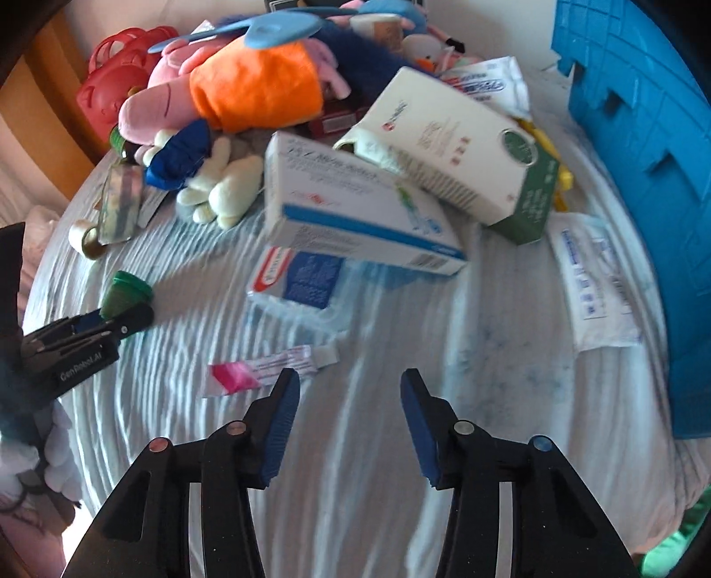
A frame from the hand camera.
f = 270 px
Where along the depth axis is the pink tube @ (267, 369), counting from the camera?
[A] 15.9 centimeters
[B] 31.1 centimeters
A

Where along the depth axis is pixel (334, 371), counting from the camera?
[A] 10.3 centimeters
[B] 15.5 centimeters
B

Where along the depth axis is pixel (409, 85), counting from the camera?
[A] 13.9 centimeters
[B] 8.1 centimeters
A

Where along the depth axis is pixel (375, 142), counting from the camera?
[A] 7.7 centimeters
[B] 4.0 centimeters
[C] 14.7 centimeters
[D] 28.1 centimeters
C

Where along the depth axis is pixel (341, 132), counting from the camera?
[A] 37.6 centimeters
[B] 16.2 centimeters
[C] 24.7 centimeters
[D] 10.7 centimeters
C

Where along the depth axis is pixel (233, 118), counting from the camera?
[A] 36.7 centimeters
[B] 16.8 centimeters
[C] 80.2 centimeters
B

